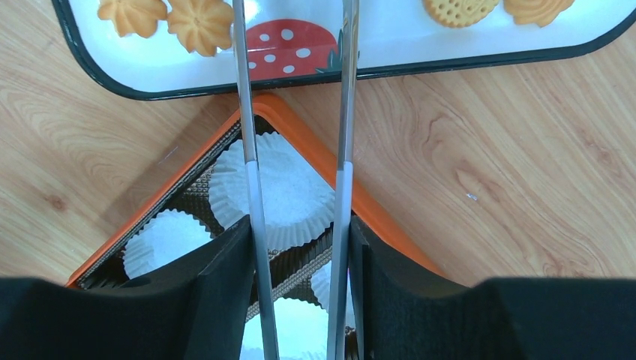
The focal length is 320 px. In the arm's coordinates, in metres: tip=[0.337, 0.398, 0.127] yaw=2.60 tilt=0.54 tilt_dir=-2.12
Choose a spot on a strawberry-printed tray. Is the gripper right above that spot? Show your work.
Strawberry-printed tray: at (146, 69)
Going straight down, the gripper lands at: (307, 165)
Gap right in the image ≈ -0.106 m
Gap up in the image ≈ 0.067 m
Image right, in the arm's axes = (cos(yaw), sin(yaw)) = (cos(2.60), sin(2.60)) = (-0.857, 0.516)
Image up, in the arm's axes = (-sin(yaw), cos(yaw)) = (-0.516, -0.857)
Move = gap right × image right + gap up × image up = -0.106 × (-0.857, 0.516) + 0.067 × (-0.516, -0.857) = (0.056, -0.112) m
Goal = tip + move = (0.337, 0.398) + (0.056, -0.112) = (0.393, 0.286) m
Distance to move = √(0.056² + (-0.112)²) = 0.125 m
Lined up (within 0.02 m)? 0.125 ≥ 0.02, so no
